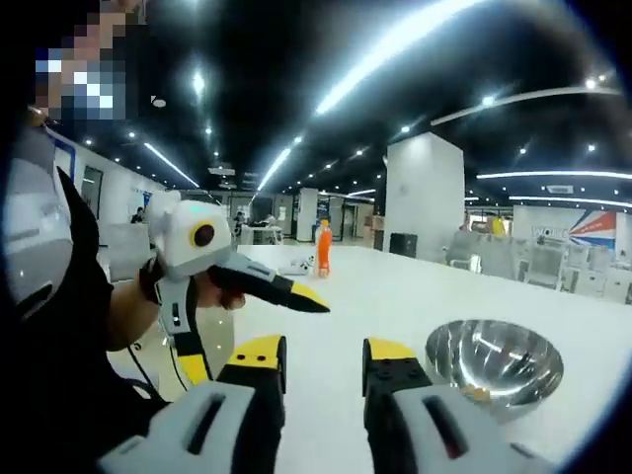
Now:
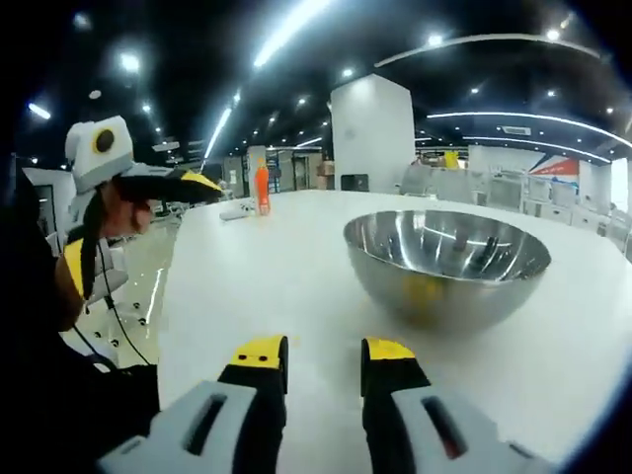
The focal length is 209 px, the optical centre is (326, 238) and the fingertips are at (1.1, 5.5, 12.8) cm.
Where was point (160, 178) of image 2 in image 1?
[263, 281]
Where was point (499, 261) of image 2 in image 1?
[527, 372]
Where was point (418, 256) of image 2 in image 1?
[471, 364]
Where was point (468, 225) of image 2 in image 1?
[513, 339]
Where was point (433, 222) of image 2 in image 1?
[487, 334]
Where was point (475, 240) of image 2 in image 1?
[515, 353]
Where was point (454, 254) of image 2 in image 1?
[497, 361]
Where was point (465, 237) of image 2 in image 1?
[509, 350]
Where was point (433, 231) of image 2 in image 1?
[486, 343]
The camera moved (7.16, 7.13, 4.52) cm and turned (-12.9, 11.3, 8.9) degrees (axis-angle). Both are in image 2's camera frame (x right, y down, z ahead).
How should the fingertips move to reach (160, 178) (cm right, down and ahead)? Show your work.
Match in image 1: (263, 281)
Lens distortion: too large to triangulate
Estimated depth ≈ 15.7 cm
Right of the camera ≈ -17.1 cm
Down from the camera ≈ -6.2 cm
From the fingertips = (right, down, depth) − fingertips = (-17.1, -6.2, 15.7) − (1.1, 5.5, 12.8) = (-18.2, -11.7, 2.9) cm
Between the fingers? no
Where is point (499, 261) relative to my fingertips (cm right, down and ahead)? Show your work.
Match in image 1: (527, 372)
Lens distortion: too large to triangulate
Estimated depth ≈ 15.0 cm
Right of the camera ≈ 16.8 cm
Down from the camera ≈ 2.2 cm
From the fingertips = (right, down, depth) − fingertips = (16.8, 2.2, 15.0) − (1.1, 5.5, 12.8) = (15.7, -3.3, 2.2) cm
Between the fingers? no
